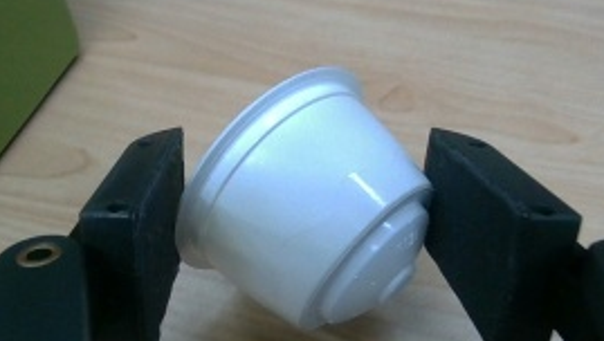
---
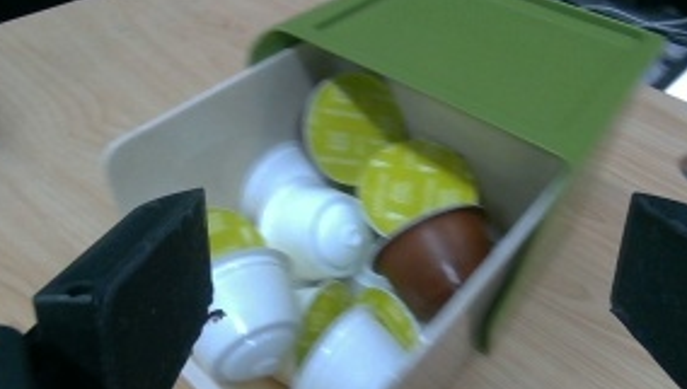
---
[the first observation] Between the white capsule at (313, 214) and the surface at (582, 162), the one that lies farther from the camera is the surface at (582, 162).
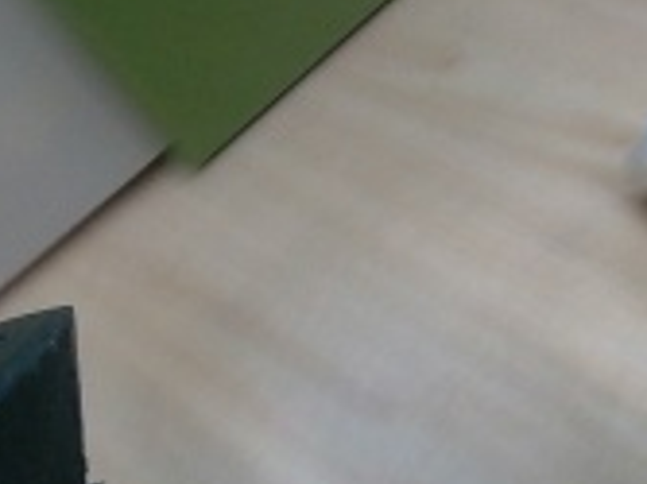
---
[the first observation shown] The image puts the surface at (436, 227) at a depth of 0.09 m.
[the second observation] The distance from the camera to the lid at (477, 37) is 0.24 m.
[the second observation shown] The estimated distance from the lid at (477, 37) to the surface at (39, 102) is 0.33 m.
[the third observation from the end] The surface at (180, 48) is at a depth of 0.19 m.
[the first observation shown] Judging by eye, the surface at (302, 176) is 0.08 m from the camera.
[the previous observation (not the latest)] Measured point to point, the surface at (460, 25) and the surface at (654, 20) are 1.97 m apart.
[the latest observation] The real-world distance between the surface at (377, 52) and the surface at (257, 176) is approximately 0.05 m.
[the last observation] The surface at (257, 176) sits 0.19 m from the camera.
